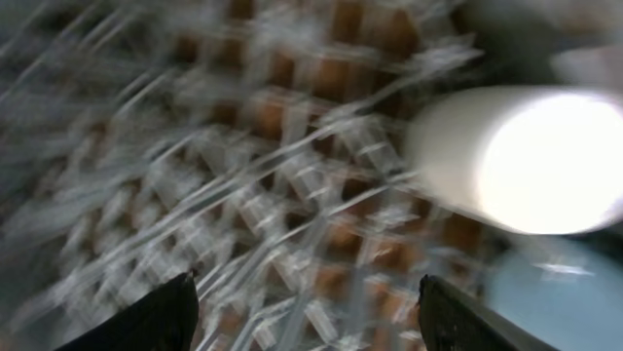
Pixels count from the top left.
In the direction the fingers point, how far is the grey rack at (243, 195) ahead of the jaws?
approx. 15.0 centimeters

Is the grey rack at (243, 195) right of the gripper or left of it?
left

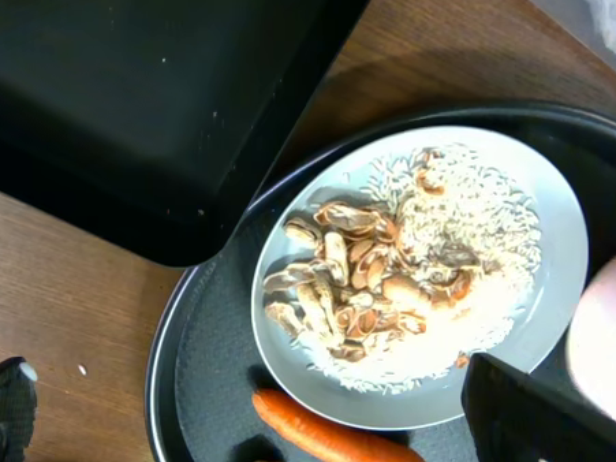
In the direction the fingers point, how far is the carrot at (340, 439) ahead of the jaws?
approx. 11.4 centimeters

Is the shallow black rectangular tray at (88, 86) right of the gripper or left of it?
left

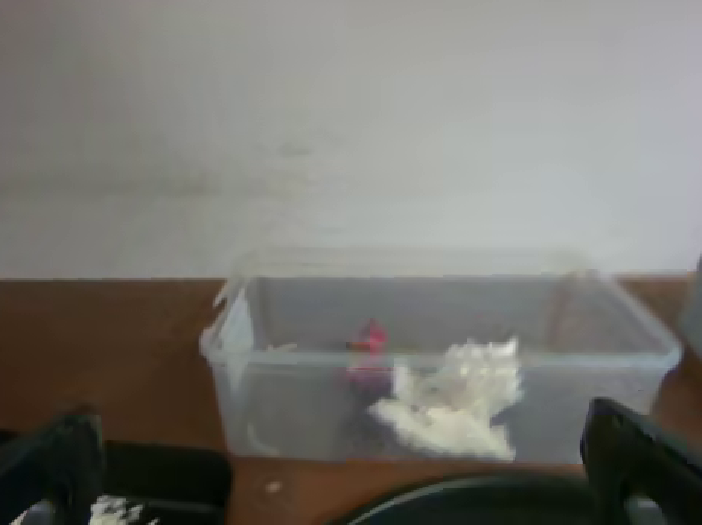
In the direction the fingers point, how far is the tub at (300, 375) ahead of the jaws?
approx. 18.2 centimeters

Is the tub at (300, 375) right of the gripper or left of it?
left

